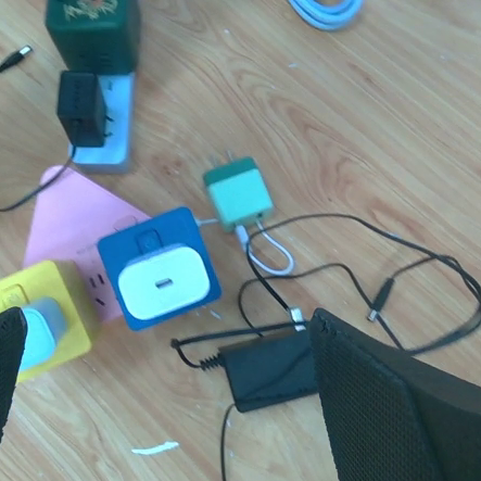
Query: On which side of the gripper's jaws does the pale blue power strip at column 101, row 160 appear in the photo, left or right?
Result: Left
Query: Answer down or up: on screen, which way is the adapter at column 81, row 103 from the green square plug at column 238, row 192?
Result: Up
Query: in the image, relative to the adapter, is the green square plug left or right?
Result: Right
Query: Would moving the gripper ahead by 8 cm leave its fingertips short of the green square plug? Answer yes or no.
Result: Yes
